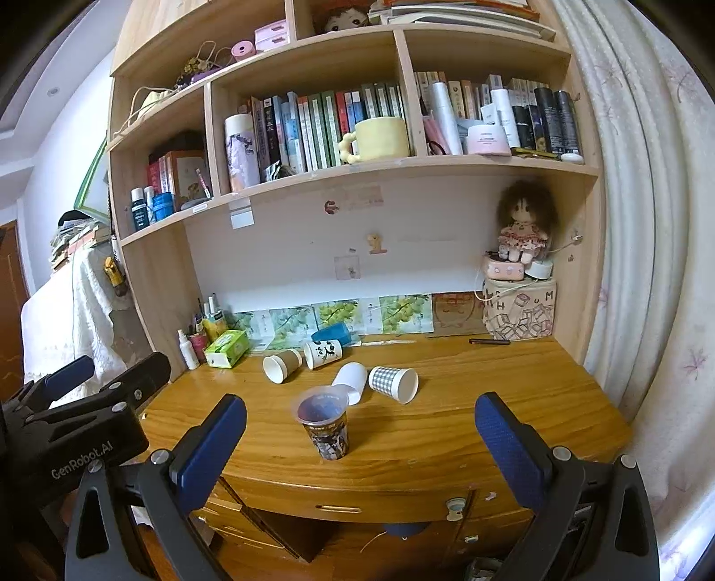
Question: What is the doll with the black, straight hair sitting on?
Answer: The doll's hair is brown and bushy, and it sits on a pink object.

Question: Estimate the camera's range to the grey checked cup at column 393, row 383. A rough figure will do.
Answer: Depth: 518 mm.

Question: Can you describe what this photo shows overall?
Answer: A wooden desk with built-in shelves stands beside a pale curtain, and several cups are scattered on the desktop, some lying on their sides. The shelves hold books, bottles and other small things, and a doll sits at the right side of the desk. Black gripper arms with dark blue pads reach in from the bottom of the view.

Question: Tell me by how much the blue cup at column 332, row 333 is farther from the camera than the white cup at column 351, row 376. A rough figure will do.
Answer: Approximately 196 mm.

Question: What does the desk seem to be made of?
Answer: Wood

